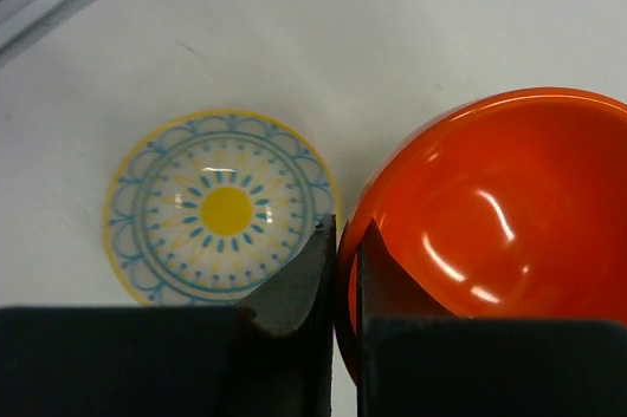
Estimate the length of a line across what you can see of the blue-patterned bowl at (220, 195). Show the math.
True size ≈ 11.5 cm
Opposite edges: (121, 281), (294, 132)
Apparent size = sqrt((294 - 121)^2 + (281 - 132)^2) = 228 px
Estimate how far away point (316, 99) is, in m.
0.313
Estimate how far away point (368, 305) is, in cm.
7.8
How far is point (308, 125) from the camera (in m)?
0.312
